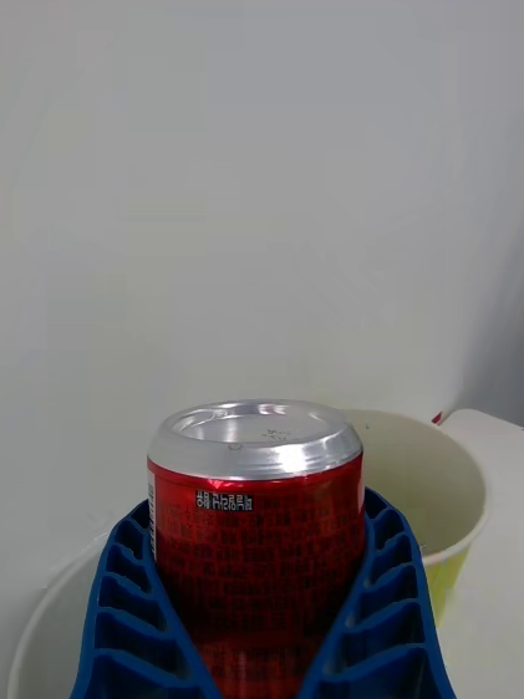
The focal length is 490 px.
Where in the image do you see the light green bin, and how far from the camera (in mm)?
[458,506], 442 mm

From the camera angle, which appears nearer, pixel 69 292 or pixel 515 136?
pixel 69 292

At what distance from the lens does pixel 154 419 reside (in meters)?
0.38

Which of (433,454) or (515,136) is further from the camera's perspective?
(515,136)

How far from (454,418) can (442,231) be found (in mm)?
385

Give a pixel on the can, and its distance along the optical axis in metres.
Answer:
(255,536), 0.102 metres

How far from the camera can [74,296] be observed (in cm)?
30.5

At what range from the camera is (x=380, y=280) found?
55.8cm

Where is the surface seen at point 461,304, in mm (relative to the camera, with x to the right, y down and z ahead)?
(298, -68, 730)

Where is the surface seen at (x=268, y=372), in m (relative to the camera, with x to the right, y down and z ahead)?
(0.006, 0.022, 0.465)

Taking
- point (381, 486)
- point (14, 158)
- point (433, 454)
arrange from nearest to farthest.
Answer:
1. point (14, 158)
2. point (433, 454)
3. point (381, 486)

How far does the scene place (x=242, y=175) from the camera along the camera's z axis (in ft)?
1.24

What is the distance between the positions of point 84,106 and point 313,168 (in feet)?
0.69

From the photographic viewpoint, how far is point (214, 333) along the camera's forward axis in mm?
401

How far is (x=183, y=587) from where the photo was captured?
0.11m

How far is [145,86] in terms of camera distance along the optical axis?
303mm

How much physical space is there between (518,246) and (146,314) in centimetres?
71.9

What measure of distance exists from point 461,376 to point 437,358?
0.12m

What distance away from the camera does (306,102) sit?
0.40 meters
